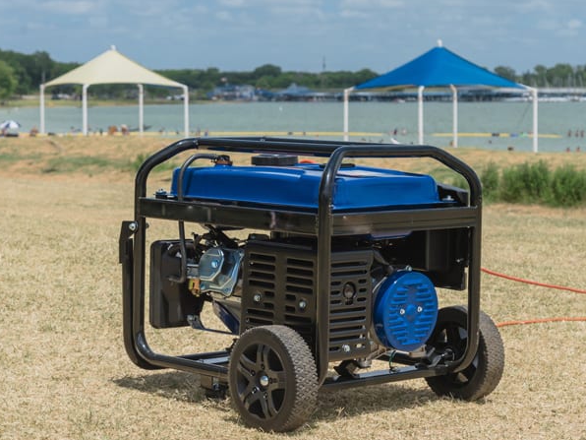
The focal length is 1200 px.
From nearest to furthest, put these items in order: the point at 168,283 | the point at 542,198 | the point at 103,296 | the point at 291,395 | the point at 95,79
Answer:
1. the point at 291,395
2. the point at 168,283
3. the point at 103,296
4. the point at 542,198
5. the point at 95,79

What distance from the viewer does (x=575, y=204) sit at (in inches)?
751

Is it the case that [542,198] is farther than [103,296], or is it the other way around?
[542,198]

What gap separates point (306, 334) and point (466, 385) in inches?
41.3

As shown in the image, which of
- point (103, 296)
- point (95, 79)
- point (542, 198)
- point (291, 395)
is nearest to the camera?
point (291, 395)

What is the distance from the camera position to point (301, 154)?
6.49 metres

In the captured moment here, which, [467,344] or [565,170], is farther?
[565,170]

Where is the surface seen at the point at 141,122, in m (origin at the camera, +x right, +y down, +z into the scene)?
(-5.65, -3.63, 45.08)

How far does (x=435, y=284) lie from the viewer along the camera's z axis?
259 inches

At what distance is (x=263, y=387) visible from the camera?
19.0 ft

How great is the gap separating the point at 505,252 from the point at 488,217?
4.89 m

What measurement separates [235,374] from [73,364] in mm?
1725

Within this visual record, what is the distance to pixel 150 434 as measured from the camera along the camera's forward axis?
5.73 metres

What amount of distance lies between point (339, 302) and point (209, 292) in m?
0.96

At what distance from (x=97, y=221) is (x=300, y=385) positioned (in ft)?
32.7

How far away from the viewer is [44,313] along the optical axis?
8.82 metres

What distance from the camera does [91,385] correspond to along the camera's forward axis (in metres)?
6.78

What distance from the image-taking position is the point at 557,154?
76.5 feet

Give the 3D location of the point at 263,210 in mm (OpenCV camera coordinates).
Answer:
(-140, -48, 5847)

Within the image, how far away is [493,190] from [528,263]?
27.5 feet

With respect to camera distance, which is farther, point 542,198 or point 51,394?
point 542,198

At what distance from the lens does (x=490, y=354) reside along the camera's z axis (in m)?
6.32

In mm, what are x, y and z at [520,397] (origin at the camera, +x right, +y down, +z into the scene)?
(1261, 981, 6613)
